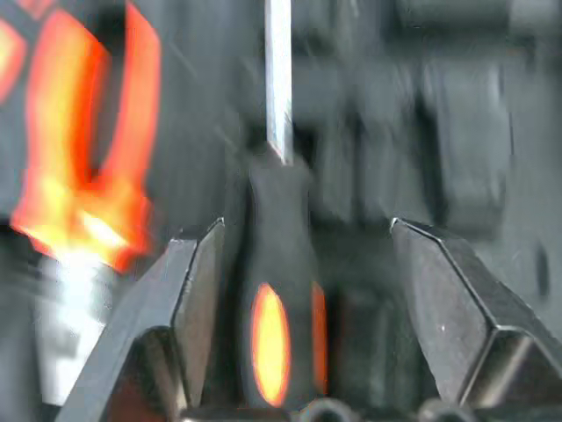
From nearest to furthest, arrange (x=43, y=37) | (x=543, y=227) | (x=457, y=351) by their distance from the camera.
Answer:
1. (x=457, y=351)
2. (x=543, y=227)
3. (x=43, y=37)

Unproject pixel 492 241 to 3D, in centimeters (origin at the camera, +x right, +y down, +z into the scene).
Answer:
(5.9, 0.9, 9.6)

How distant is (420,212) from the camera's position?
103mm

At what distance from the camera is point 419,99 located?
0.392 ft

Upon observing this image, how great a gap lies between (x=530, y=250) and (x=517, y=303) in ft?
0.102

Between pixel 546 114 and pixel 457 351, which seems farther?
pixel 546 114

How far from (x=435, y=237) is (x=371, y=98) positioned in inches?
2.06

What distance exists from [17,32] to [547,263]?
0.199m

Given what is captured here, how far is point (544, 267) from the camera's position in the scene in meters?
0.091

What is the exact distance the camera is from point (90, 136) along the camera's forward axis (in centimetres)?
13.5

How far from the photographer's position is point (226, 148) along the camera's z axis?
4.78 inches

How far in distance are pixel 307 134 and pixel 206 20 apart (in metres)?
0.060

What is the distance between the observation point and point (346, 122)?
11.9cm

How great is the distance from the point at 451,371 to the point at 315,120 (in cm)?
8.4

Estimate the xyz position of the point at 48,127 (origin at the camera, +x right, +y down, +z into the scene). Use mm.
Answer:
(-90, -32, 134)

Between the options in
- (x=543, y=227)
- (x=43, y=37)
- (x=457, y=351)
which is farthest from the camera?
(x=43, y=37)

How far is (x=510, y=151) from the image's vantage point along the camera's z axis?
0.367 feet

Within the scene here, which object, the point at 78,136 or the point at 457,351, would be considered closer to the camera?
the point at 457,351

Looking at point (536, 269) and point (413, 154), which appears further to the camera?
point (413, 154)

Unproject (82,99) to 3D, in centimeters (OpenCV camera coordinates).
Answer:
(-7.9, -4.4, 13.7)

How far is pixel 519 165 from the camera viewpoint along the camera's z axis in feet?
0.361

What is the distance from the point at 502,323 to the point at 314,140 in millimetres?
78

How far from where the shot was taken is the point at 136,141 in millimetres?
128
